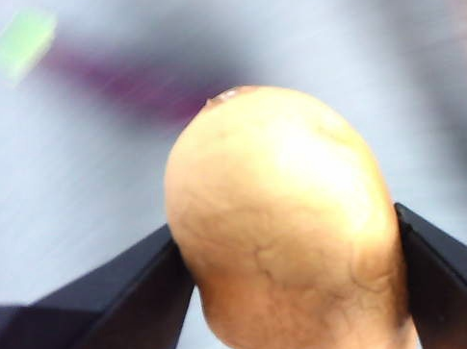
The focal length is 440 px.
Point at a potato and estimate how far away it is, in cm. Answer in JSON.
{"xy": [280, 211], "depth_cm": 8.9}
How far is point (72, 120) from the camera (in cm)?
33.0
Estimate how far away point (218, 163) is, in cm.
9.1
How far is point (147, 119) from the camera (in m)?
0.341
